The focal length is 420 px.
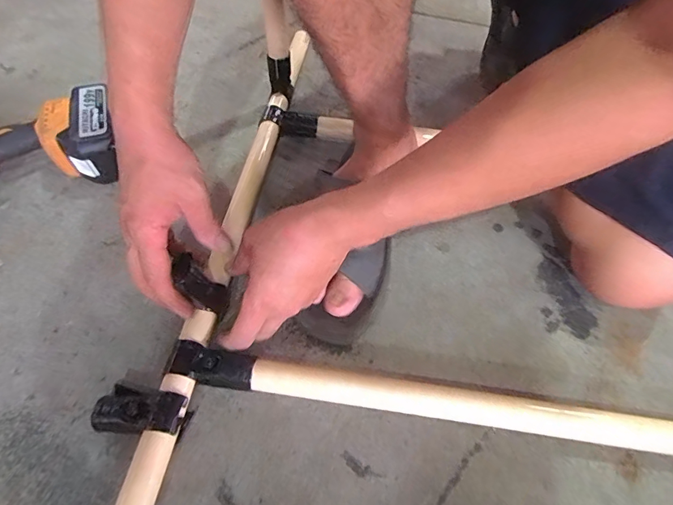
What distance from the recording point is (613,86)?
0.816 ft

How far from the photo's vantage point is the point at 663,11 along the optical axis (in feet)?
0.765

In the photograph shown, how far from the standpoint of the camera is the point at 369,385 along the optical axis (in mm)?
374

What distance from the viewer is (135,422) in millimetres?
355

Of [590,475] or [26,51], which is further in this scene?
[26,51]

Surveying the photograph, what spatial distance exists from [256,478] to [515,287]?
330mm

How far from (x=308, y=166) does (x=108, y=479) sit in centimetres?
40.4

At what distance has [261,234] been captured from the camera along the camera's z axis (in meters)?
0.363

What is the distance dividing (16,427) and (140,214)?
9.12 inches

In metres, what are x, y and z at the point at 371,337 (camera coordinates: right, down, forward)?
(0.036, 0.088, 0.434)

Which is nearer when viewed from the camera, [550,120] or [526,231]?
[550,120]

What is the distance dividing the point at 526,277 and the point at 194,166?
1.218 ft

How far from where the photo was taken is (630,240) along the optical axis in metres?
0.388

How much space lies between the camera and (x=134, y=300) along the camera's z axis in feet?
1.476

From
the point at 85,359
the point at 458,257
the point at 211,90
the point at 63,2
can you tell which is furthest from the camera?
the point at 63,2

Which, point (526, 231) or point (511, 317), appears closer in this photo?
point (511, 317)

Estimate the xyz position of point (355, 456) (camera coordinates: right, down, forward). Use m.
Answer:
(0.016, 0.179, 0.371)

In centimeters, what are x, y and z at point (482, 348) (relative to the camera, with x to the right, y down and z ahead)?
(14.9, 9.8, 42.9)

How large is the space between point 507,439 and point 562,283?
0.628ft

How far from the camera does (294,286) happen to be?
1.178ft

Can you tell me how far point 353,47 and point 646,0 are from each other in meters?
0.189

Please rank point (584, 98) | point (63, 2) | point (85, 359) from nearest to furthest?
1. point (584, 98)
2. point (85, 359)
3. point (63, 2)

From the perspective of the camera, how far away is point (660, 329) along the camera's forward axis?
1.452 ft
